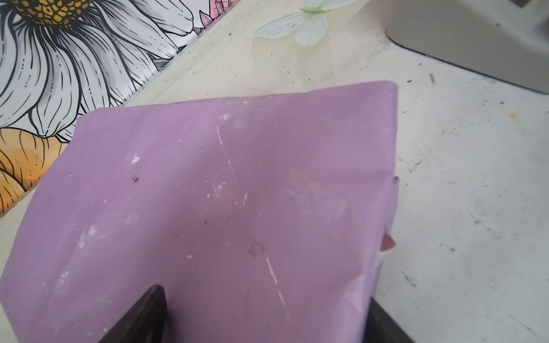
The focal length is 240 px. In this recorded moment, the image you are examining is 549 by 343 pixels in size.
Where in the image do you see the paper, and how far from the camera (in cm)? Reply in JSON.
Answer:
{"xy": [219, 196], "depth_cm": 10.7}

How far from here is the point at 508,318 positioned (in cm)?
12.3

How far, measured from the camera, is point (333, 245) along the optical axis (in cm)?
7.7

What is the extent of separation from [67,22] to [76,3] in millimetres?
22

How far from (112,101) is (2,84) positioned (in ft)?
0.359

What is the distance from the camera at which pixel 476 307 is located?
0.420 ft

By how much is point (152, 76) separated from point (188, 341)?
354 mm

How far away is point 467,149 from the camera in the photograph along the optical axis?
0.520 ft

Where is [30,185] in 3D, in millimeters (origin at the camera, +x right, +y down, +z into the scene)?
(-347, 19, 324)

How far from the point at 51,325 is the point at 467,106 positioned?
0.837 ft

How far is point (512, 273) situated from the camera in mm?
130

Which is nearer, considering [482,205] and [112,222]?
[112,222]

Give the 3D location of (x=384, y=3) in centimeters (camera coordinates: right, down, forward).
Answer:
(10.3, -14.9, 23.4)

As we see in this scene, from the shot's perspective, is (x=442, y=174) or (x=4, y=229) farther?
(x=4, y=229)

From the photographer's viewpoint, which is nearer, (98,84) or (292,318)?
(292,318)

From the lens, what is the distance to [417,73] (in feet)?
0.628

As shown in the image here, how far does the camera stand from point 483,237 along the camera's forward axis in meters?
0.138

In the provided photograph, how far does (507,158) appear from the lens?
15.1cm
